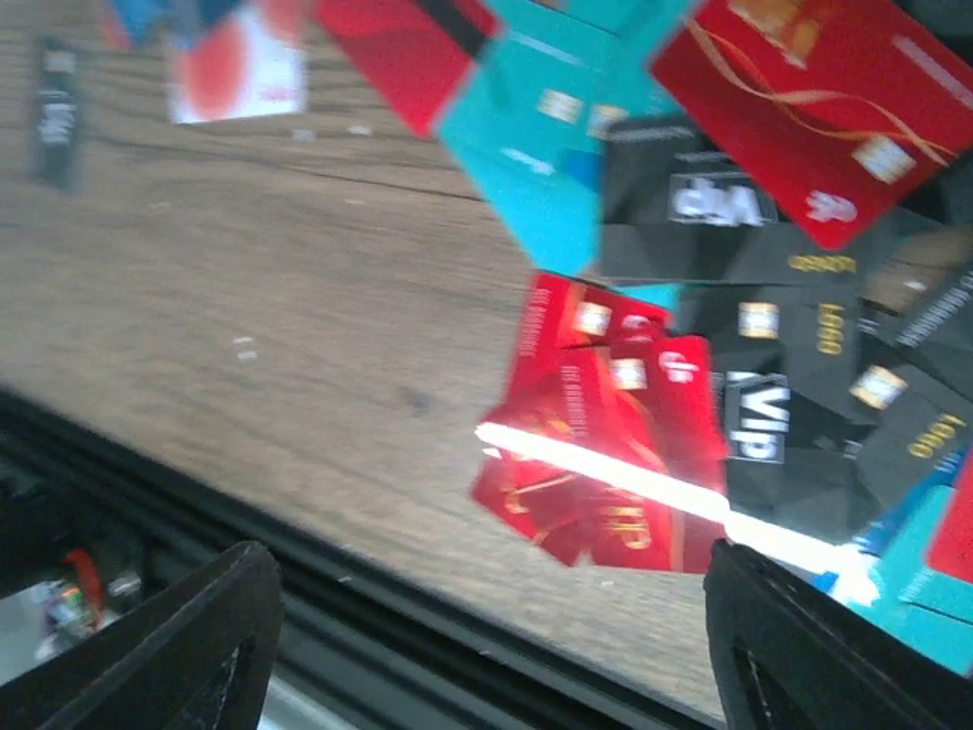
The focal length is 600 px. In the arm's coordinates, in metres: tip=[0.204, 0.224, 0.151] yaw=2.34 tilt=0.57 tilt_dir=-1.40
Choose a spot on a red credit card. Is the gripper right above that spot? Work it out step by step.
Red credit card: at (809, 87)
Where the gripper would land: (668, 418)
Offset right in the picture ≈ 0.039 m
Offset up in the picture ≈ 0.105 m
Picture right, in the arm's axes = (cos(yaw), sin(yaw)) = (cos(2.34), sin(2.34)) = (-0.696, 0.718)
Picture up, in the arm's axes = (-sin(yaw), cos(yaw)) = (-0.718, -0.696)
Move = offset right · picture right + offset up · picture up = 0.039 · (-0.696, 0.718) + 0.105 · (-0.718, -0.696) = (-0.103, -0.045) m
Goal = tip + move = (0.204, 0.224) + (-0.103, -0.045) = (0.101, 0.179) m
Distance to move = √((-0.103)² + (-0.045)²) = 0.112 m
Lined up (within 0.02 m)? 0.112 ≥ 0.02, so no
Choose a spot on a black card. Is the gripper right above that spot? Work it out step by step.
Black card: at (55, 107)
Where the gripper would land: (668, 418)
Offset right in the picture ≈ -0.364 m
Offset up in the picture ≈ 0.156 m
Picture right, in the arm's axes = (cos(yaw), sin(yaw)) = (cos(2.34), sin(2.34)) = (-0.696, 0.718)
Picture up, in the arm's axes = (-sin(yaw), cos(yaw)) = (-0.718, -0.696)
Move = offset right · picture right + offset up · picture up = -0.364 · (-0.696, 0.718) + 0.156 · (-0.718, -0.696) = (0.141, -0.370) m
Goal = tip + move = (0.204, 0.224) + (0.141, -0.370) = (0.345, -0.146) m
Distance to move = √(0.141² + (-0.370)²) = 0.396 m
Lined up (within 0.02 m)? 0.396 ≥ 0.02, so no
